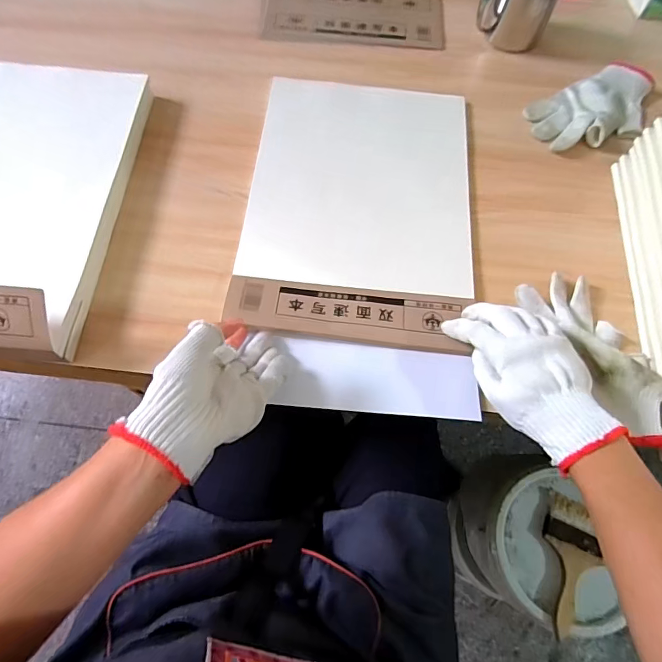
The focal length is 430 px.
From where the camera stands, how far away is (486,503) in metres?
0.760

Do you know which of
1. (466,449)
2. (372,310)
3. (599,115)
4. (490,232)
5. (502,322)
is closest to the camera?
(502,322)

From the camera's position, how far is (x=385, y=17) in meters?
0.641

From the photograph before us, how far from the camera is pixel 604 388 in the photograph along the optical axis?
1.394 ft

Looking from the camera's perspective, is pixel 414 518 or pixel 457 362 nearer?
pixel 457 362

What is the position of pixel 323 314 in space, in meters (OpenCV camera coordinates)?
(-0.008, -0.017, 0.444)

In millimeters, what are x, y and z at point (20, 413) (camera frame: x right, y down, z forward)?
(-879, 232, 1215)

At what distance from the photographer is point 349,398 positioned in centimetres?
41.7

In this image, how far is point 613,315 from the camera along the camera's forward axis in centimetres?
47.7

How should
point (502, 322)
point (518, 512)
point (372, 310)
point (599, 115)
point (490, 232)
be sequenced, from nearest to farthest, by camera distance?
point (502, 322), point (372, 310), point (490, 232), point (599, 115), point (518, 512)

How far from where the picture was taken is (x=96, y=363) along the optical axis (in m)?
0.432

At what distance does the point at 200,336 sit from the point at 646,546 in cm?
34.8

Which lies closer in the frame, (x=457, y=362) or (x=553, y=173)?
(x=457, y=362)

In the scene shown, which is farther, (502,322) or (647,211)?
(647,211)

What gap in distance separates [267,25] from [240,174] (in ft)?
0.895

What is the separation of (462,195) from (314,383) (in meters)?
0.295

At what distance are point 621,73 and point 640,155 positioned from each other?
0.570ft

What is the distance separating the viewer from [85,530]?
0.274 meters

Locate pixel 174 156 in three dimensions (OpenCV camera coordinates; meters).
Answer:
(-0.193, -0.216, 0.530)

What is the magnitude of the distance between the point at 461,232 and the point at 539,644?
1.105m

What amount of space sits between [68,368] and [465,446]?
1.066 meters

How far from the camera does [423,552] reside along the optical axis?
479 millimetres

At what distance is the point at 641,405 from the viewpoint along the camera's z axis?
1.355 ft
